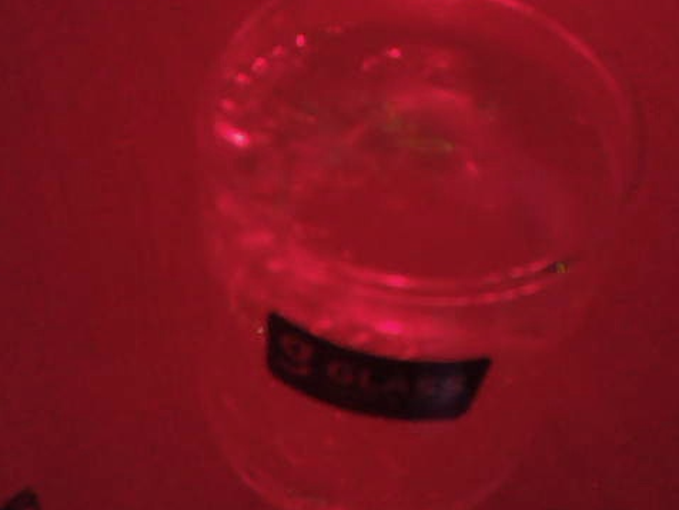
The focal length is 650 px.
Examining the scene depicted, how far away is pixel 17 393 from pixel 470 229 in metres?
0.23

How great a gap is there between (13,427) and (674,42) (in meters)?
0.45

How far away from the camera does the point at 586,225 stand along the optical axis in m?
0.35

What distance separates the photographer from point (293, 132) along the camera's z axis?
15.18 inches

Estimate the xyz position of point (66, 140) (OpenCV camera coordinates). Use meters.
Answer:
(-0.157, -0.066, 0.380)

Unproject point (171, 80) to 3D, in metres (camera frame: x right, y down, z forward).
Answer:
(-0.104, -0.108, 0.407)

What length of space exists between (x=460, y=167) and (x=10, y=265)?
245 mm

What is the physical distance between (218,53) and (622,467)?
0.33 metres

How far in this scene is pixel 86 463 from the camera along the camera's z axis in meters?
0.28

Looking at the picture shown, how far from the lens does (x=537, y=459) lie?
28.1 centimetres

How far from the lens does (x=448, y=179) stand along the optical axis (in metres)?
0.37

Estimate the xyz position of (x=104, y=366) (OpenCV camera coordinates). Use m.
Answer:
(-0.109, 0.052, 0.304)

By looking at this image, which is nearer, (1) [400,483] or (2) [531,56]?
(1) [400,483]

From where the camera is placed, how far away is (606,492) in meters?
0.27

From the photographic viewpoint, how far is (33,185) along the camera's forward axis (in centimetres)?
36.2

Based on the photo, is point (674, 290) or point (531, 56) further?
point (531, 56)

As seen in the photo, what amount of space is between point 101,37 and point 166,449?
279 mm

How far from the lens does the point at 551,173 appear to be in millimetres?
370

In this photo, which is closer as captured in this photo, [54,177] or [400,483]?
[400,483]

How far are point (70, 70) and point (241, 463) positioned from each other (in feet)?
0.90

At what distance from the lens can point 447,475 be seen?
0.28 m
